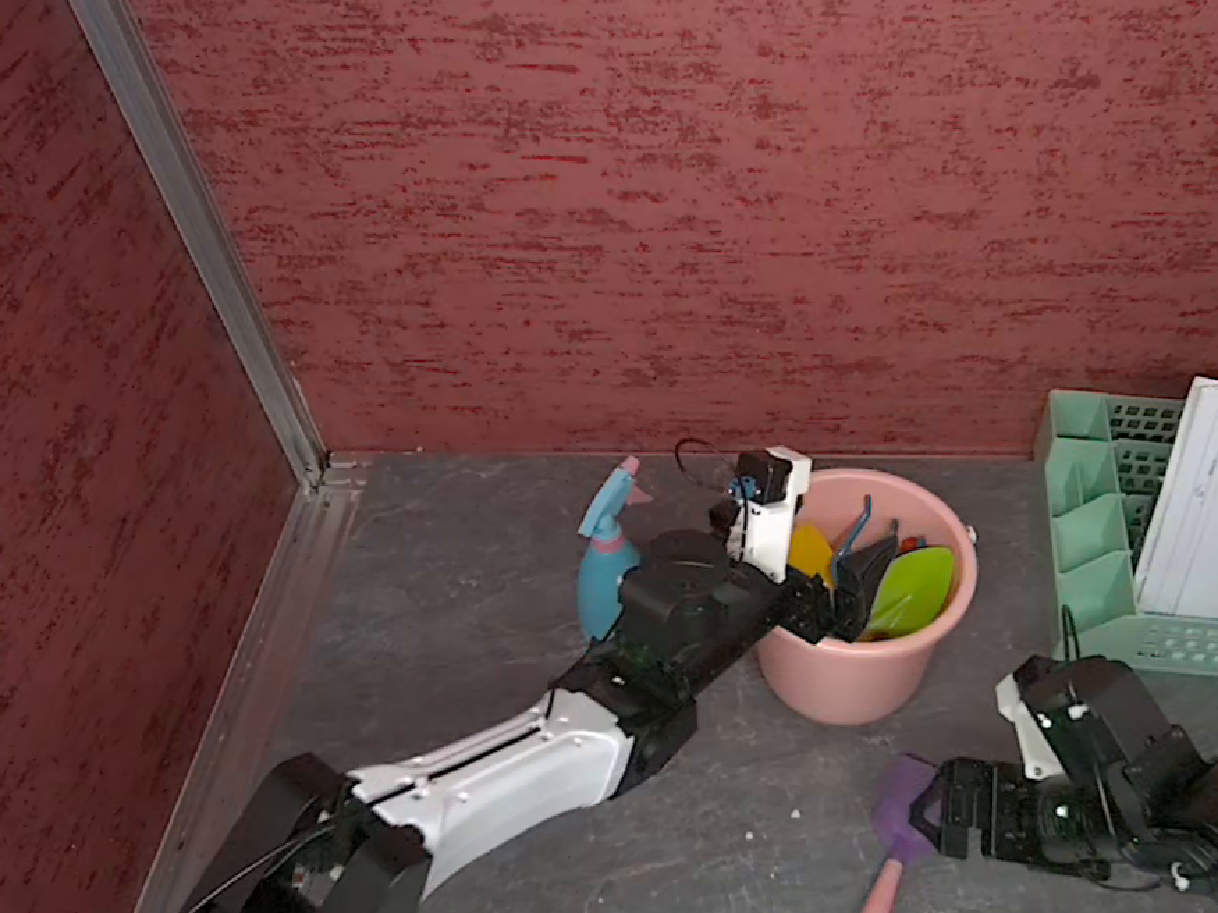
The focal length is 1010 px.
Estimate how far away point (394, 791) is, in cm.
49.9
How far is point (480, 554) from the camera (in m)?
1.142
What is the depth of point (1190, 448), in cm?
92.5
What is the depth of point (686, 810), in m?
0.948
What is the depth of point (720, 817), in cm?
94.1
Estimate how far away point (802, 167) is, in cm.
97.0
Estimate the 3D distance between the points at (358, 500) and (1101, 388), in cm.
89.8
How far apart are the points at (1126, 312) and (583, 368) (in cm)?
61.0
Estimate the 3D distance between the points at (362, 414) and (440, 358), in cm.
14.0
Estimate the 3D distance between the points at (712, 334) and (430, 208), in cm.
31.6
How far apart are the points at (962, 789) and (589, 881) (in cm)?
38.4
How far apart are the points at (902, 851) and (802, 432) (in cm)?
53.5
